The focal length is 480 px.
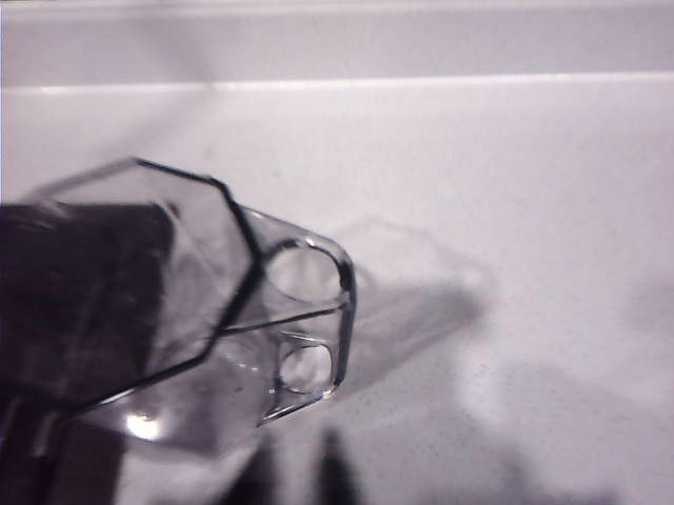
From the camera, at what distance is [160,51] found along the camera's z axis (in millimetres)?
316

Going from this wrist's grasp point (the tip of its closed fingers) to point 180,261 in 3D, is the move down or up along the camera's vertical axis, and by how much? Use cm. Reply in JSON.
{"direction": "up", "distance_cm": 3.2}

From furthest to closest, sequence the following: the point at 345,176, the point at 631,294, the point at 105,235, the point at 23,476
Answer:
the point at 345,176
the point at 105,235
the point at 631,294
the point at 23,476

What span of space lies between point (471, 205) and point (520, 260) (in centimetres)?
4.3

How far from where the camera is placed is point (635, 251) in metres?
0.253

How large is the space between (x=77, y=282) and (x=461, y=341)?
0.196 metres

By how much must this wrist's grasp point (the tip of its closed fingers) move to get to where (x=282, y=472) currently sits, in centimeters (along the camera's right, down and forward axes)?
(-1.6, 5.4, 10.2)

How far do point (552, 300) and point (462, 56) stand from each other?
17.6cm

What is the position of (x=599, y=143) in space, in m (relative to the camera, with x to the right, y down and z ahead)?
(0.159, -0.067, 0.298)

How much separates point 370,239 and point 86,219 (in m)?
0.158

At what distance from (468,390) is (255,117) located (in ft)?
0.716

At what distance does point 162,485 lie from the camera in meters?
0.197

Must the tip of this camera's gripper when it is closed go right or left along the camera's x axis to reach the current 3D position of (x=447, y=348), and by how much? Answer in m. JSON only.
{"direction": "right", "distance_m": 0.058}

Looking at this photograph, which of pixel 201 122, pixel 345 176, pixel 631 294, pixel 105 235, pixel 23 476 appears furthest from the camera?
pixel 201 122

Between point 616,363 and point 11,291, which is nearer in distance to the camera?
point 616,363

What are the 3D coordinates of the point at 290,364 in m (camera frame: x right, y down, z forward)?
(-0.025, 0.053, 0.223)

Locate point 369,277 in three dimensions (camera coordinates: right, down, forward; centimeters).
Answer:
(1.4, 1.4, 24.9)

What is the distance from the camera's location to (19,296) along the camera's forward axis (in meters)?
0.246

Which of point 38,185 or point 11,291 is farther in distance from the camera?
point 38,185

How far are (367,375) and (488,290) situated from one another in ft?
0.249

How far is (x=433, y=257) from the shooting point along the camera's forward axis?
25.4cm

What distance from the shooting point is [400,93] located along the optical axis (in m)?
0.331

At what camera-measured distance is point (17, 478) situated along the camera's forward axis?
0.655 feet

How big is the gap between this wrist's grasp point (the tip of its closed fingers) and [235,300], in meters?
0.044

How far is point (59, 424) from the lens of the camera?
8.39 inches

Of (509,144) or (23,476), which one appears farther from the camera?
(509,144)

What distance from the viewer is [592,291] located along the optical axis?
0.787 feet
